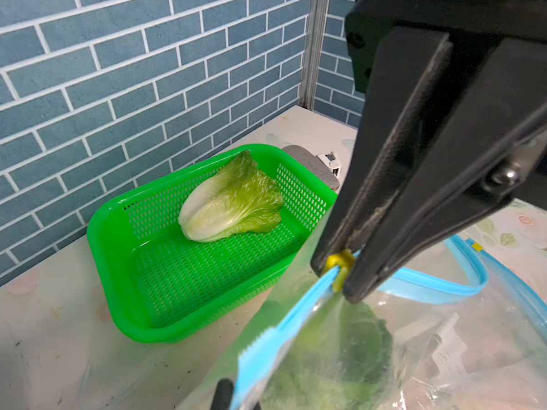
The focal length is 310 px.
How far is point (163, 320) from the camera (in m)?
0.47
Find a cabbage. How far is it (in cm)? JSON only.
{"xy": [236, 203], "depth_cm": 51.5}
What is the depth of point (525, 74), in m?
0.08
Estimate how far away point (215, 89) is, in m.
0.68
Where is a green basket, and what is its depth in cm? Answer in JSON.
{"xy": [172, 281], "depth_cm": 51.2}
